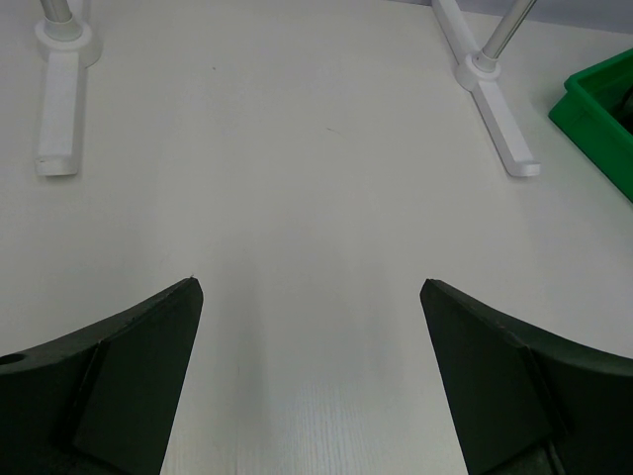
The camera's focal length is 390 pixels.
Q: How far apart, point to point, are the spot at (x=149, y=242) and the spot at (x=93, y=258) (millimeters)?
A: 49 mm.
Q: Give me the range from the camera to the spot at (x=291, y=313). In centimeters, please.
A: 35.7 cm.
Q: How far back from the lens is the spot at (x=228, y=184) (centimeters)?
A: 40.4 cm.
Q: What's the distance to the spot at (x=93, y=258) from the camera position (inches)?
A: 13.5 in.
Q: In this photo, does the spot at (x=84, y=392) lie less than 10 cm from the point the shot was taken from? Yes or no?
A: Yes.
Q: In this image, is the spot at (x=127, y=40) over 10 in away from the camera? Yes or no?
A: Yes.
